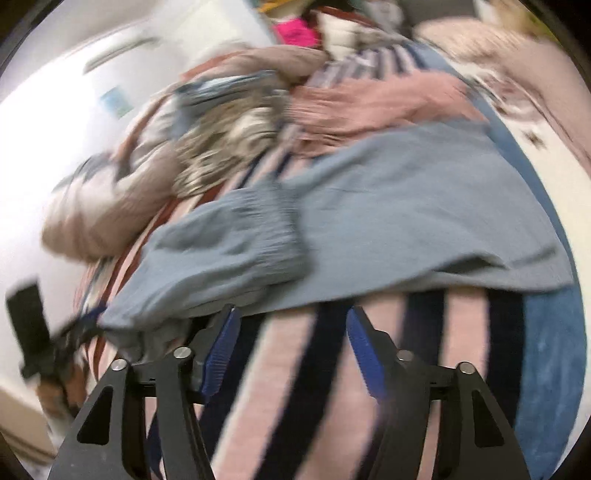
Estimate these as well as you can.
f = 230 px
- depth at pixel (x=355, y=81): 12.0 in.
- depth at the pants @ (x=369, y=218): 7.1 in.
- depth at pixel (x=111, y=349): 11.2 in.
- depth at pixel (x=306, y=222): 8.3 in.
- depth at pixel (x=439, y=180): 6.5 in.
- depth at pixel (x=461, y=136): 6.8 in.
